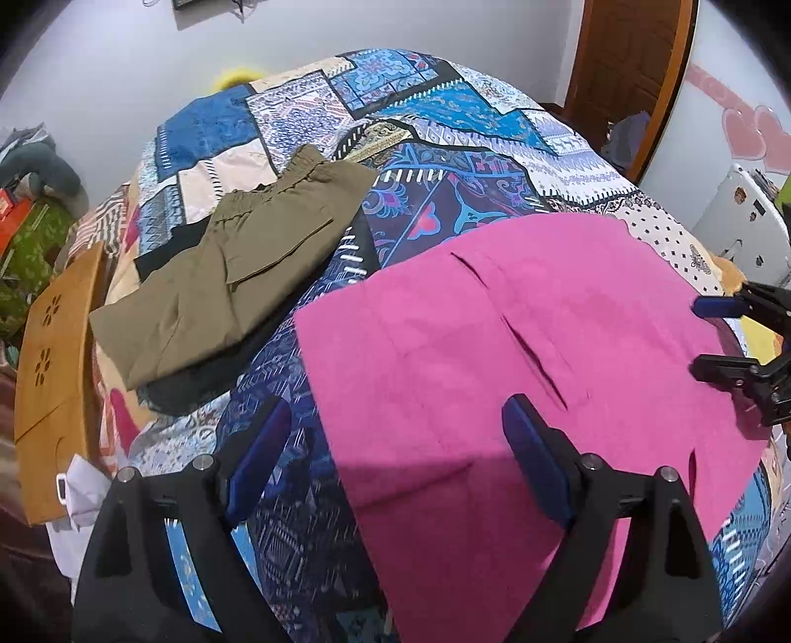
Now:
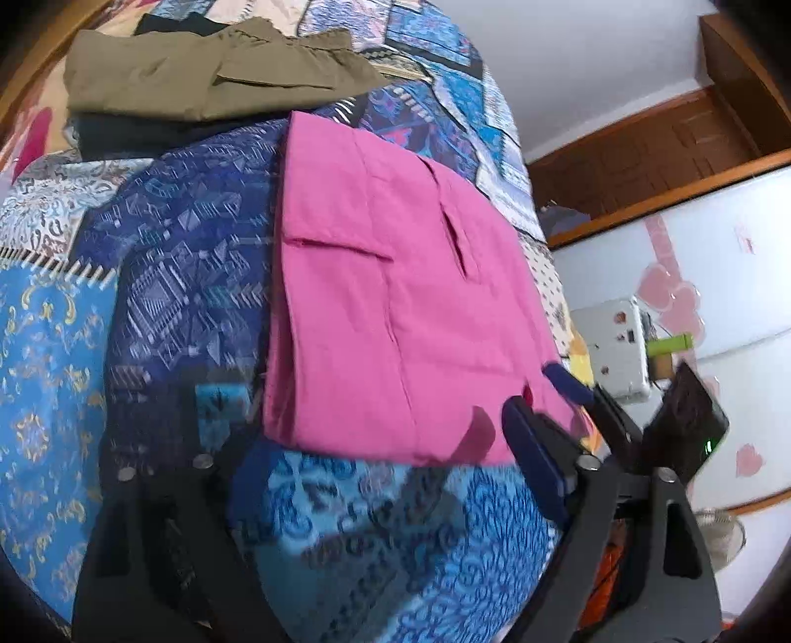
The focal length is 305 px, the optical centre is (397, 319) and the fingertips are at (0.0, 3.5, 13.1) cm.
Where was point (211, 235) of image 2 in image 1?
[297, 487]
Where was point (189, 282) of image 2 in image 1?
[298, 533]
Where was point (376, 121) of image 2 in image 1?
[391, 229]
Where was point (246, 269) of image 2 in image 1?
[337, 514]
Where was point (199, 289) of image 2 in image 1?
[308, 537]
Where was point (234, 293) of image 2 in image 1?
[336, 535]
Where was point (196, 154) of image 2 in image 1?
[256, 381]
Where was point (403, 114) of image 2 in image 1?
[413, 195]
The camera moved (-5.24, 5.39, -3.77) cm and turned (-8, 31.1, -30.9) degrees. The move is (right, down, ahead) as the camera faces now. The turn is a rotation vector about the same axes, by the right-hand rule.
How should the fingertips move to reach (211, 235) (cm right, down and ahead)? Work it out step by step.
In image 1: (297, 487)
Lens distortion: noticeable, but triangulation still works here
Without the rotation = (297, 487) rotated by (8, -31.1, 30.9) degrees = (-48, 345)
Shift in x = -48 − 211 = -259 px
Pixels from centre = -48 − 397 = -445 px
Depth = (focal length × move right − pixels from centre × move ahead) / shift = (305 × (-5.24) − (-445) × (-3.77)) / (-259) = (-1598.2 − 1677.65) / (-259) = -3275.85 / (-259) = 12.6 cm
Right of the camera ≈ -9.1 cm
Down from the camera ≈ -4.2 cm
From the fingertips = (right, down, depth) − fingertips = (-9.1, -4.2, 12.6) − (0.0, 3.5, 13.1) = (-9.1, -7.7, -0.5) cm
Between the fingers? no
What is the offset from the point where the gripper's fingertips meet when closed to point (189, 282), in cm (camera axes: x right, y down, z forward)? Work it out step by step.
In image 1: (298, 533)
Lens distortion: too large to triangulate
Estimated depth ≈ 11.1 cm
Right of the camera ≈ -9.2 cm
Down from the camera ≈ -1.6 cm
From the fingertips = (right, down, depth) − fingertips = (-9.2, -1.6, 11.1) − (0.0, 3.5, 13.1) = (-9.2, -5.1, -2.0) cm
Between the fingers? no
